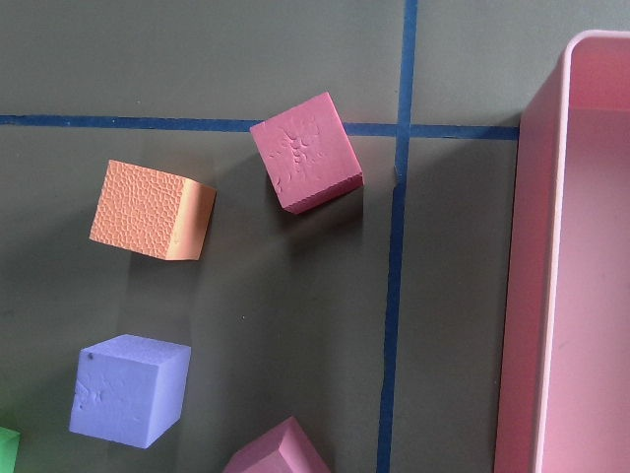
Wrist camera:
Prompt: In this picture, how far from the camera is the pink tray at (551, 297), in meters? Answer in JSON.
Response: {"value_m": 0.247}

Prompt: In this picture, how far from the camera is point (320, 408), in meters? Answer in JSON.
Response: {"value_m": 0.362}

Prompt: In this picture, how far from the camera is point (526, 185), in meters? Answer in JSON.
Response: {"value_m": 0.314}

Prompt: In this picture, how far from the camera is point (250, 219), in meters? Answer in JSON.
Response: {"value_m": 0.374}

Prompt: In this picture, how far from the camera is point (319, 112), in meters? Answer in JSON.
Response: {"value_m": 0.311}

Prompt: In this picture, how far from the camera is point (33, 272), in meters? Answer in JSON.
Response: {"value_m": 0.396}

